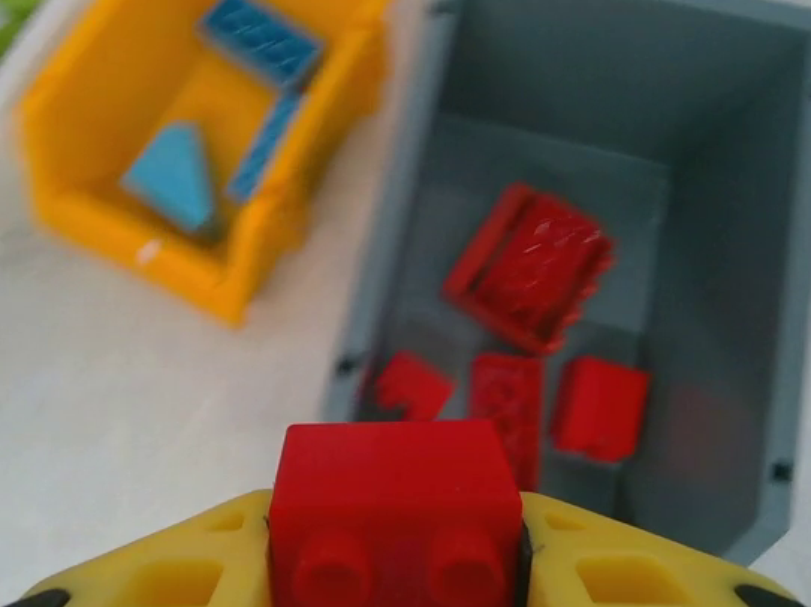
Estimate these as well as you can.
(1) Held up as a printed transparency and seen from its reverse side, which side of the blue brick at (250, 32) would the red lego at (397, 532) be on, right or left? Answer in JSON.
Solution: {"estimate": "left"}
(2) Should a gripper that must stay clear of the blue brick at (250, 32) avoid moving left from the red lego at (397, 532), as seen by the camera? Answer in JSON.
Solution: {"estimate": "yes"}
